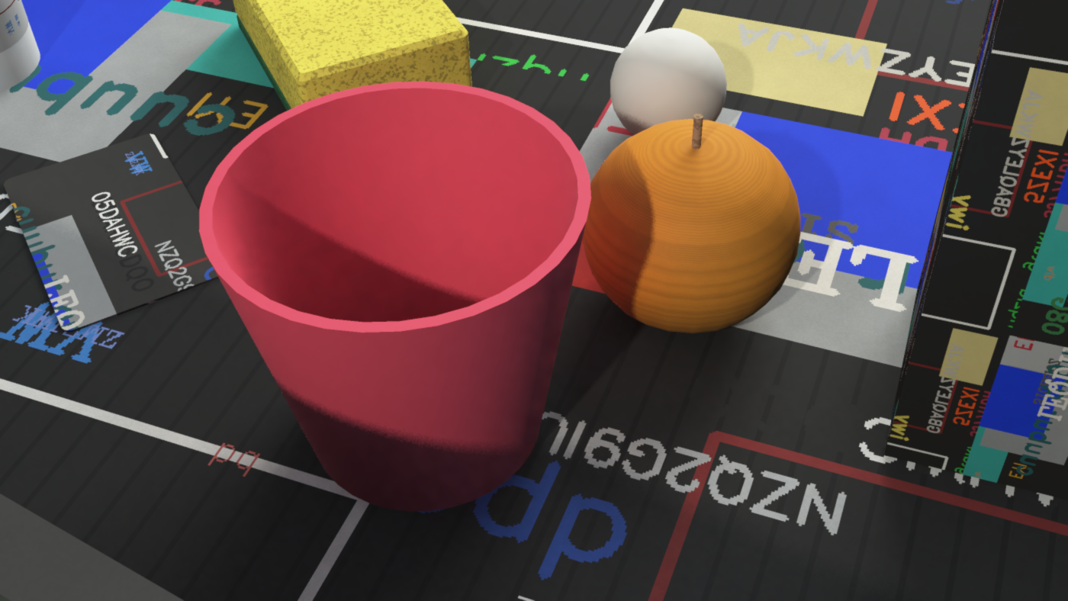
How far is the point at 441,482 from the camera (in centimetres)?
31.6

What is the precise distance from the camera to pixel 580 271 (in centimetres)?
39.2

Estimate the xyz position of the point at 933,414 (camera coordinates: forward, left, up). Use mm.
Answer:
(319, -102, -29)

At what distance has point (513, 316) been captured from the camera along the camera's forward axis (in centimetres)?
27.3

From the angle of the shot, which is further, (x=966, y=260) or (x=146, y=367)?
(x=146, y=367)

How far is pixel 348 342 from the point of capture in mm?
265

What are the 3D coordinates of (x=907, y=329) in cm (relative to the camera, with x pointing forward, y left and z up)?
(37.0, -11.1, -0.8)

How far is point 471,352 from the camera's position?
274 mm

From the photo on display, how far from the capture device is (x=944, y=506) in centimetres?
32.4

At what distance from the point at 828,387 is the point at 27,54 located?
32.6 centimetres

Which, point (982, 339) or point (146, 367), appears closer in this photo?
point (982, 339)

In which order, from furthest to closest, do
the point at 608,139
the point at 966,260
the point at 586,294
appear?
1. the point at 608,139
2. the point at 586,294
3. the point at 966,260

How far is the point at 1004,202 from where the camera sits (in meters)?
0.269

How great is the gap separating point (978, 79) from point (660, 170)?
88 millimetres

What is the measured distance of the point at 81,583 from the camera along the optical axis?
0.173 meters

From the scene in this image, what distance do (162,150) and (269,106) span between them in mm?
43

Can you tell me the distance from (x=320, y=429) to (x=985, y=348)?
162 millimetres
